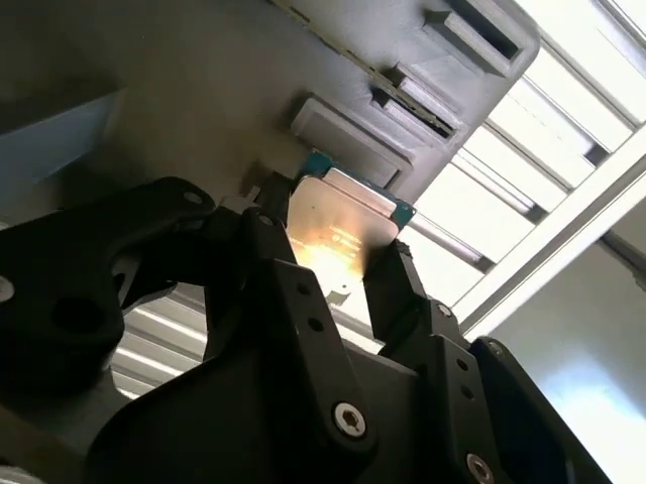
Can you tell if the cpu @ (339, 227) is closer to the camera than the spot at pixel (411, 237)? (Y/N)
Y
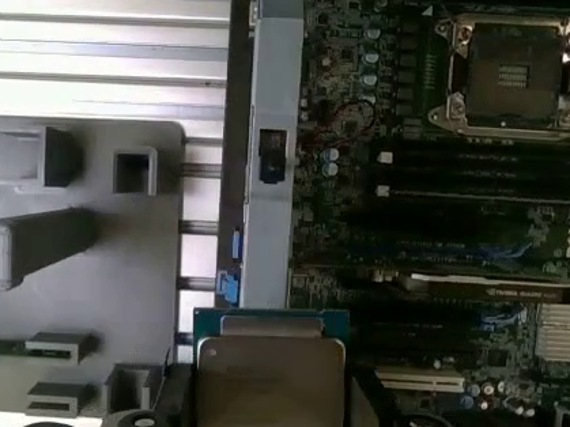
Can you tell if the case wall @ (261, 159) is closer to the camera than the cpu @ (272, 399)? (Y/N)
N
